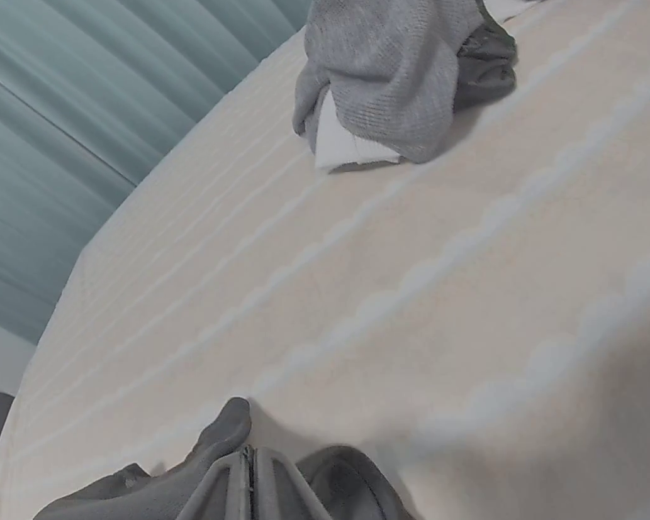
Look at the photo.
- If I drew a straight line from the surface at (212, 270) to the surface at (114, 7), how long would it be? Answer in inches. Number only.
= 51.3
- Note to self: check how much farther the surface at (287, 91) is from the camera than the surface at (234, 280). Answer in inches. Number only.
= 10.3
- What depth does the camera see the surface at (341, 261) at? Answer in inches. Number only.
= 8.9
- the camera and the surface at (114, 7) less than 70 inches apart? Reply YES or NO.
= YES.
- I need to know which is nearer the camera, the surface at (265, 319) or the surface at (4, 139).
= surface at (265, 319)
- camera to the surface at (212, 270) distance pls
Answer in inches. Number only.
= 12.9
